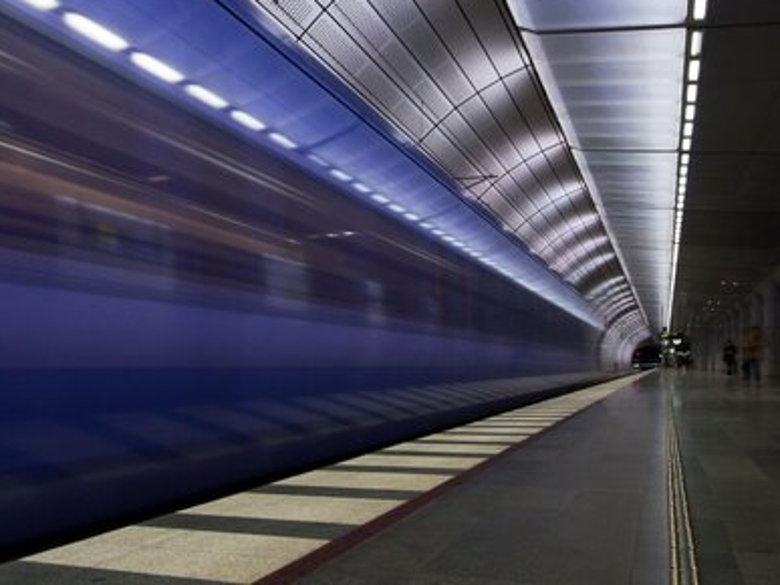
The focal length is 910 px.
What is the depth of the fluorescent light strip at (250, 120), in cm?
645.3
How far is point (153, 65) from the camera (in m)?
5.44
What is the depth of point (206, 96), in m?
5.98
